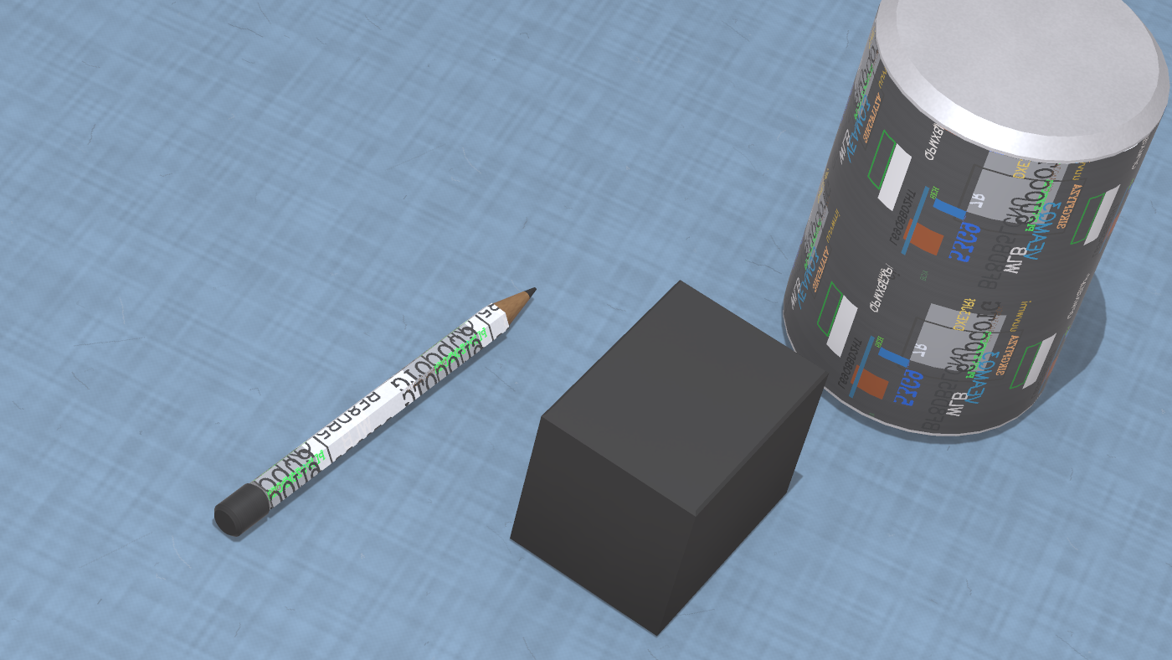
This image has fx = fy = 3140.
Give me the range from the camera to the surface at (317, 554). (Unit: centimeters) 76.1 cm
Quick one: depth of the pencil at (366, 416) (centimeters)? 78.2 cm
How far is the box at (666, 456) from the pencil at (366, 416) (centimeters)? 8.6 cm
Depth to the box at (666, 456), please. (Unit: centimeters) 73.8 cm
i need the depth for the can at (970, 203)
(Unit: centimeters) 75.7 cm
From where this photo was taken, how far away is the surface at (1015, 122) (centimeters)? 74.5 cm
